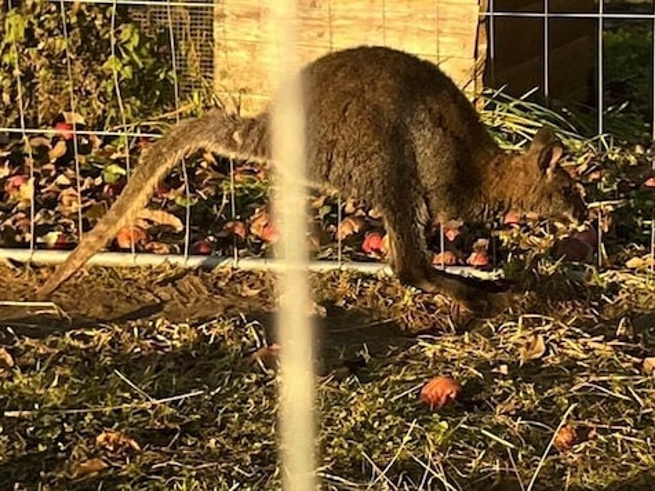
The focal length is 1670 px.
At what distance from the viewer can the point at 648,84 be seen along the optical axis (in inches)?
296

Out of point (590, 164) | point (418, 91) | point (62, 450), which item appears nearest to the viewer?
point (62, 450)

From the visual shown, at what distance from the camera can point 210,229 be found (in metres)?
5.84

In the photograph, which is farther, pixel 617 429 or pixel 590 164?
pixel 590 164

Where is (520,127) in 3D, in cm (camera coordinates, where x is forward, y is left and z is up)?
(627, -73, 44)

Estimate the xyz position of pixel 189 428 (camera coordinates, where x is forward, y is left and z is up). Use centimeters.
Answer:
(421, 35, -46)

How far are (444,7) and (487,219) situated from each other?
3.70ft

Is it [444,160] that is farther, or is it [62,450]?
[444,160]

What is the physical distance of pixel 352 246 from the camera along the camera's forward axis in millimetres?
5679

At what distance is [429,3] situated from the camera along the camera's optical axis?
625cm

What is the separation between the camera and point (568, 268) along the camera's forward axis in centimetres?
528

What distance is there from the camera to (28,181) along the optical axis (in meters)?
6.17

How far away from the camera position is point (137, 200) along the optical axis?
518 centimetres

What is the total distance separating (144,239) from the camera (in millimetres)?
5698

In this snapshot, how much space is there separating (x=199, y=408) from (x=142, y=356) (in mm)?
432

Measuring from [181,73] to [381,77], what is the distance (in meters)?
2.07

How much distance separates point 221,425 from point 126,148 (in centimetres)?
199

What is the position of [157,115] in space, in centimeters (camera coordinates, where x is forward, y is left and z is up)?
(679, 69, 53)

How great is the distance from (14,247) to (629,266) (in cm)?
207

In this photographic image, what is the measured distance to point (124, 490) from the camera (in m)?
3.85

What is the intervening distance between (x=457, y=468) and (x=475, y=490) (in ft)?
0.38

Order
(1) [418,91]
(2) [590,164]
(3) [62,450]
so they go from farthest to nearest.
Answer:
(2) [590,164] → (1) [418,91] → (3) [62,450]

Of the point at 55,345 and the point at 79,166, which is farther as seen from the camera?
the point at 79,166
